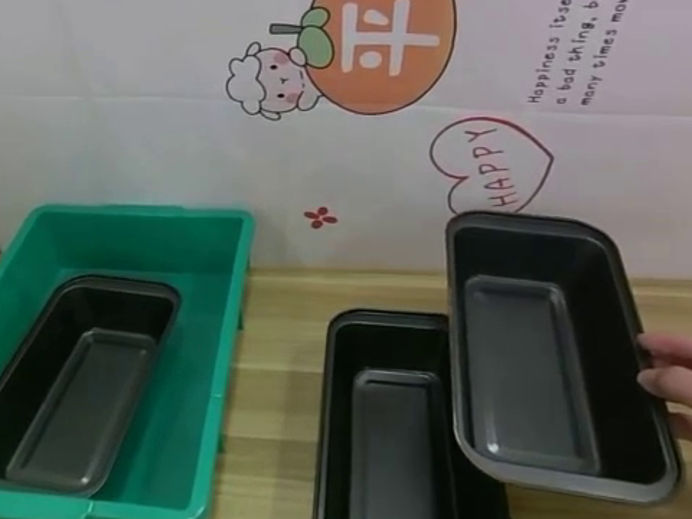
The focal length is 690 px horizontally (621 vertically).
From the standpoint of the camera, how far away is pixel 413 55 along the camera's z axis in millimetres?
601

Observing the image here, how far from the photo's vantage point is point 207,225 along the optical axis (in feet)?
2.280

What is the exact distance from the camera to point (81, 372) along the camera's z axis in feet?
2.090

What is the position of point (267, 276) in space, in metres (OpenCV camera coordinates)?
(-0.090, 0.022, 0.789)

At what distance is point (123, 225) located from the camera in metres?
0.696

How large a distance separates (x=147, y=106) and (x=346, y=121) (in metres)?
0.191

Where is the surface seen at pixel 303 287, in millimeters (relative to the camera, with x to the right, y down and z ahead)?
(-47, 35, 770)

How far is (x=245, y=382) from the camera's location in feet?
2.138

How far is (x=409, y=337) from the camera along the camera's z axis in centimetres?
68.9

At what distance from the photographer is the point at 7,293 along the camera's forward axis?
24.77 inches

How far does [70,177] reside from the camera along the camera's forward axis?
0.691 m

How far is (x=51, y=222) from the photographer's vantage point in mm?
687

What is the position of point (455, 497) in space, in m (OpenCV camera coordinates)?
(0.081, 0.203, 0.577)

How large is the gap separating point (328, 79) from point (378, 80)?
0.145ft
